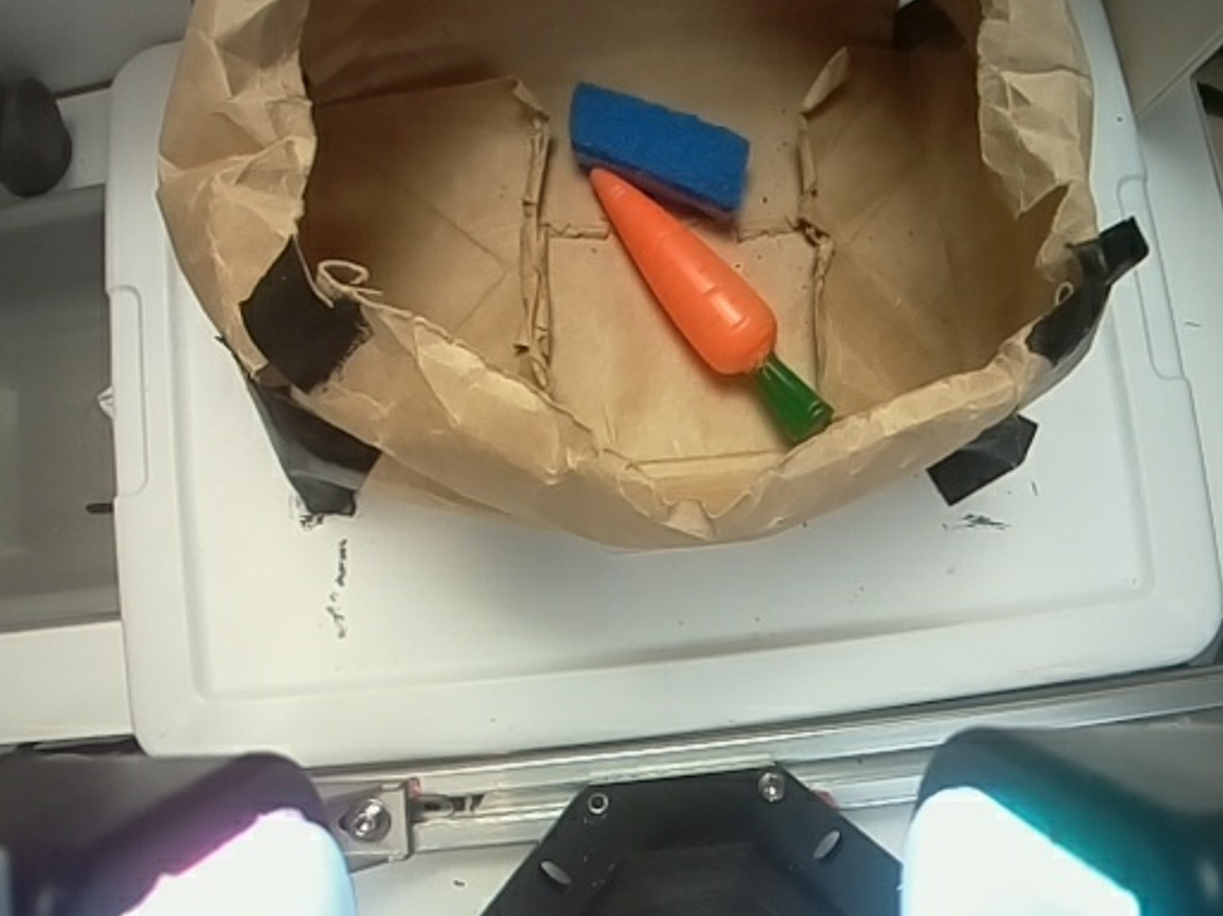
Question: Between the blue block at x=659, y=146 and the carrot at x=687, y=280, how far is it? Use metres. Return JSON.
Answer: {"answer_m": 0.051}

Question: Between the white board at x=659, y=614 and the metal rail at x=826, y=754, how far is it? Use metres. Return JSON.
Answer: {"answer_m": 0.077}

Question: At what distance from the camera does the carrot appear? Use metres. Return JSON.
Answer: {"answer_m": 0.277}

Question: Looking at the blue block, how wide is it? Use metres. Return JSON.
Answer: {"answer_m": 0.030}

